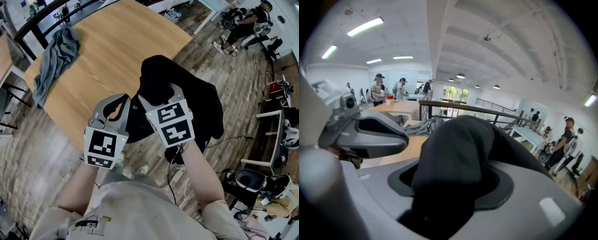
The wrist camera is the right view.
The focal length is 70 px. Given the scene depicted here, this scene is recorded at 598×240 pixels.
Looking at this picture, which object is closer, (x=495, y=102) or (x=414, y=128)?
(x=414, y=128)

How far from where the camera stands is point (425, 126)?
76.9 centimetres

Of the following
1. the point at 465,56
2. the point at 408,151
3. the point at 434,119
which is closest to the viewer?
the point at 408,151

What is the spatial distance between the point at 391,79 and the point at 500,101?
966.8 cm

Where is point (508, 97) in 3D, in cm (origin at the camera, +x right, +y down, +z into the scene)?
(540.3, -216.5, 501.0)

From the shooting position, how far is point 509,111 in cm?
500.8

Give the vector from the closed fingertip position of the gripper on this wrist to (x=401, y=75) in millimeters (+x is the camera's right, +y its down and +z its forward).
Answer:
(-3457, -3543, 4131)

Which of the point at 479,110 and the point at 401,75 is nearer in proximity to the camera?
the point at 479,110

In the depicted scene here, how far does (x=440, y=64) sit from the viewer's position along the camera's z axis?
5221 millimetres

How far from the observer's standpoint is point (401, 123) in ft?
4.96

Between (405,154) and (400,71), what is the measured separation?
6316mm

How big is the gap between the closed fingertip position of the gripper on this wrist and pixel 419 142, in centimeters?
58.5

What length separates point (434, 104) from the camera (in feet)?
3.40

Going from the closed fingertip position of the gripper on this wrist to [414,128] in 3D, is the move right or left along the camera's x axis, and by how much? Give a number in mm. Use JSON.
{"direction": "left", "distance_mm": 362}

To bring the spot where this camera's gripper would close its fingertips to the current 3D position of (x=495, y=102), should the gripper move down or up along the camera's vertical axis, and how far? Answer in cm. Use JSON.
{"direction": "up", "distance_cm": 204.0}

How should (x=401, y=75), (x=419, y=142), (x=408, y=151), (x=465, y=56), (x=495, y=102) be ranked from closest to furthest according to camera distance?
1. (x=408, y=151)
2. (x=419, y=142)
3. (x=465, y=56)
4. (x=401, y=75)
5. (x=495, y=102)

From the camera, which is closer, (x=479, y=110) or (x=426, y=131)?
(x=426, y=131)

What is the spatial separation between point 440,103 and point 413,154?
2.592ft

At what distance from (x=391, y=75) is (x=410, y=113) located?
566.3 cm

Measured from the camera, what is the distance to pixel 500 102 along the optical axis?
19.390ft

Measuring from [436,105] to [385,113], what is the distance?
0.95 meters

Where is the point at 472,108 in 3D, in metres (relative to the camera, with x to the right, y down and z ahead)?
(0.458, -0.246, 1.243)

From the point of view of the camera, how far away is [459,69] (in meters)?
5.58

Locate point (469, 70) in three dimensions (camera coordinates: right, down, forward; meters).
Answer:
(1.975, -4.717, 5.599)

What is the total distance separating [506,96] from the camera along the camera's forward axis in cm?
521.5

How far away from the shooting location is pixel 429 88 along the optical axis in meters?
3.96

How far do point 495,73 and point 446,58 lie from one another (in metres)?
4.22
